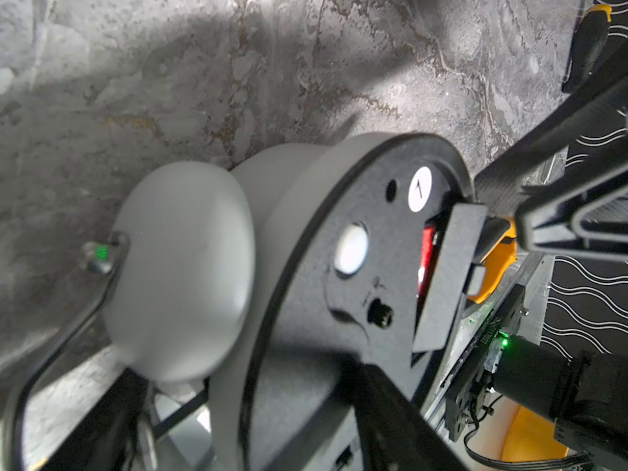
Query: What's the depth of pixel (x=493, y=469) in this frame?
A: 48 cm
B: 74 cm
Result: A
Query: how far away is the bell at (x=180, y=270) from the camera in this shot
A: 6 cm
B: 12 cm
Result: A
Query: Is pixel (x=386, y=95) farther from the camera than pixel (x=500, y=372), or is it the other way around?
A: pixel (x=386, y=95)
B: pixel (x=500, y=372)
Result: B
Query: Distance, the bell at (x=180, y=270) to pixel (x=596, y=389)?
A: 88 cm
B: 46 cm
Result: B
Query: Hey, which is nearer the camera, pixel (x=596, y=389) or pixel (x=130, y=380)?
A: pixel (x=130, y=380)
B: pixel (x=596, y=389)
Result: A
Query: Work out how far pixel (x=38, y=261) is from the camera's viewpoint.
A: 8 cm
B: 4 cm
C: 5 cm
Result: A
